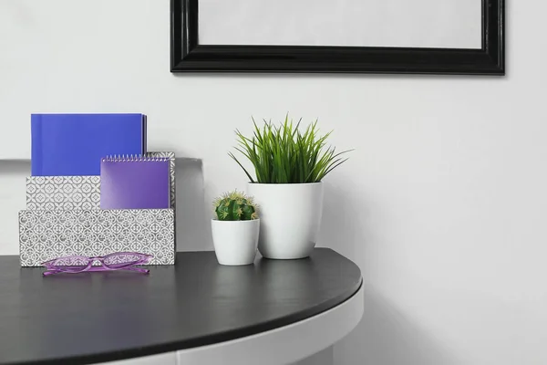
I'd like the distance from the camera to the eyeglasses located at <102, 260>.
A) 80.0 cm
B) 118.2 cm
B
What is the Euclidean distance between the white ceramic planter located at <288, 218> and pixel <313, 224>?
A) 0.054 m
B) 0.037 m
B
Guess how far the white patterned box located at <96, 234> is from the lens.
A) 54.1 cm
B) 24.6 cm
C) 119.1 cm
C
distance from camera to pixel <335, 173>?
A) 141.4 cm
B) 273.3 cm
A
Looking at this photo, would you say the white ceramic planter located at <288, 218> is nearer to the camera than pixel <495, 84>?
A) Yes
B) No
A
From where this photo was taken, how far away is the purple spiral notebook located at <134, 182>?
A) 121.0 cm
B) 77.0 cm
A
